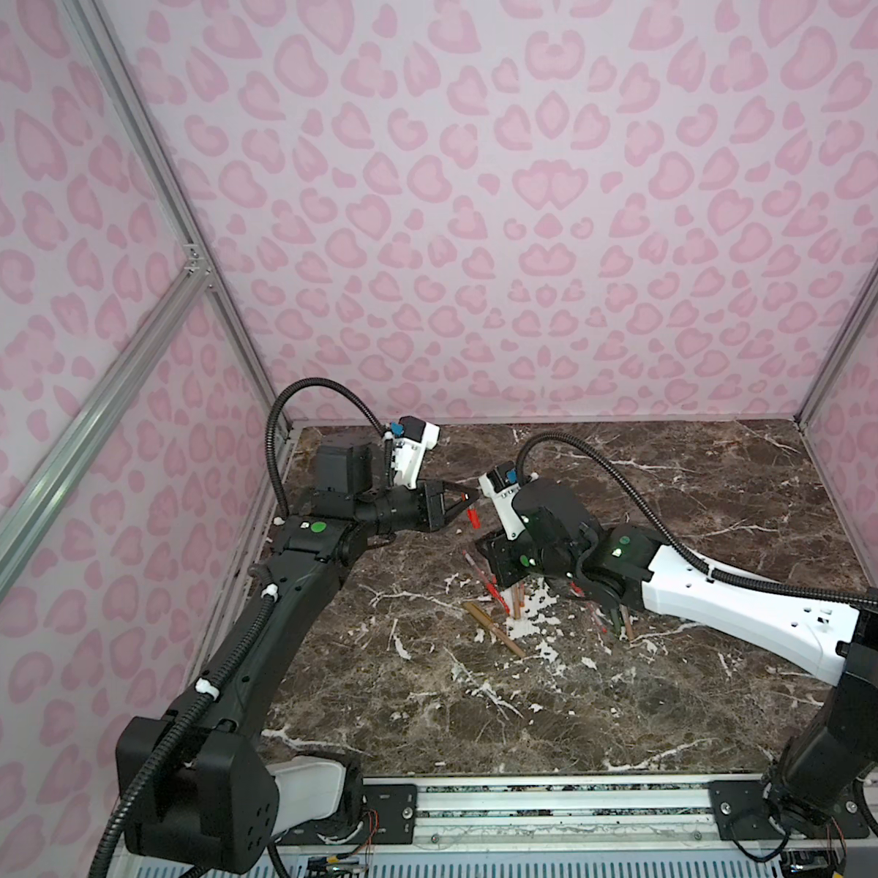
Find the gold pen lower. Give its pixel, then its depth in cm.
(481, 616), 93.2 cm
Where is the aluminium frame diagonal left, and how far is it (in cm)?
(140, 347), 78.7 cm
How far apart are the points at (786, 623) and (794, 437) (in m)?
0.86
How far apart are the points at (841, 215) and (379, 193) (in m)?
0.77
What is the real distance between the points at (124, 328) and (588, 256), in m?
0.74
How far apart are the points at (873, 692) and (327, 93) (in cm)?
97.0
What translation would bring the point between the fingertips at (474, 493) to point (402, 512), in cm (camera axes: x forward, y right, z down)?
-9.3, -8.1, 1.9
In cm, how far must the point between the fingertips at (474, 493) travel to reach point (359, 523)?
19.6
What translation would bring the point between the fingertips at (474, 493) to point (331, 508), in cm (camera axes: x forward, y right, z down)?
-15.2, -14.9, 1.0
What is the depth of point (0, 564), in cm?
56.1
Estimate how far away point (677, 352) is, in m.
1.14
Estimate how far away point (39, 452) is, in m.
0.66
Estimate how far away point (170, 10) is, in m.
0.72
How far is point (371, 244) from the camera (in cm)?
95.6
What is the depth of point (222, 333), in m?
1.04
